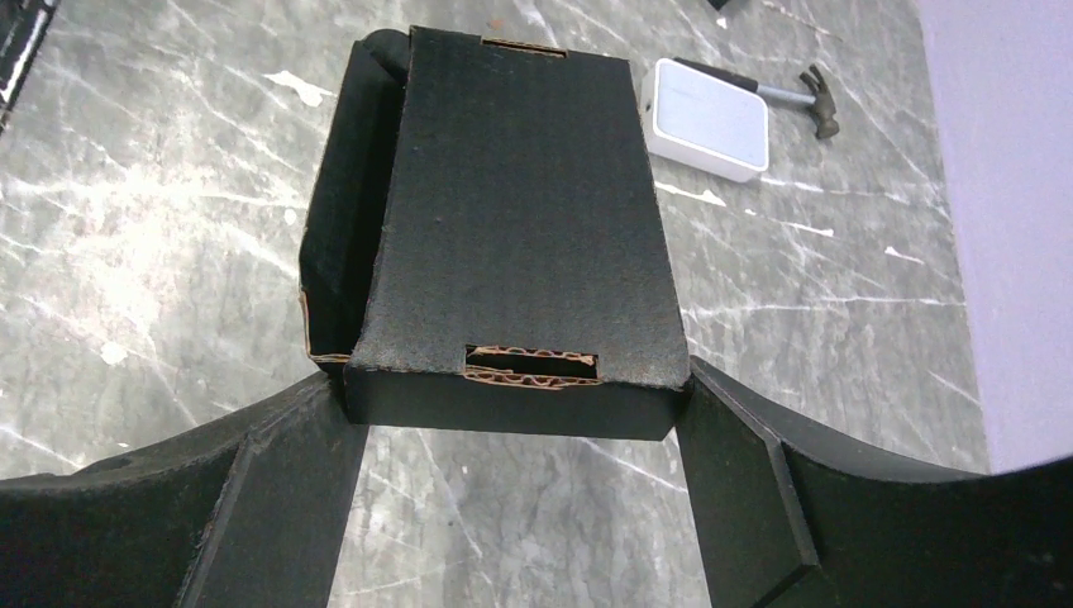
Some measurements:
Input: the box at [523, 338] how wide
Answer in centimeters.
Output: About 7.2 cm.
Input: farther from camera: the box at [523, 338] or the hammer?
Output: The hammer.
